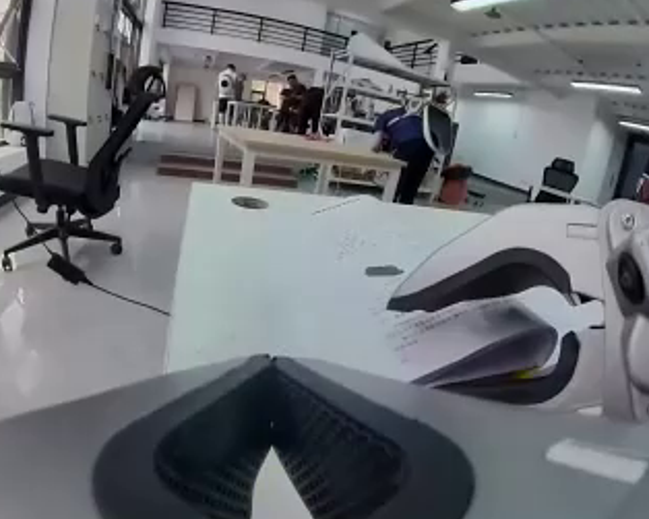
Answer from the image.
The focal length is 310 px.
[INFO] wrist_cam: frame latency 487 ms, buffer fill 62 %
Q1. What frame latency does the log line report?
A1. The log line reports a frame latency of 487 ms.

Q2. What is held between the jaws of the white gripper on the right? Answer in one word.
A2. Paper

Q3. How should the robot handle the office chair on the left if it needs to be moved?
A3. Roll it gently, minding the cable.

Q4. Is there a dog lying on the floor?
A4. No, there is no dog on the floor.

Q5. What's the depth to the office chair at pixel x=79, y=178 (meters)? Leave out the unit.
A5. 1.25

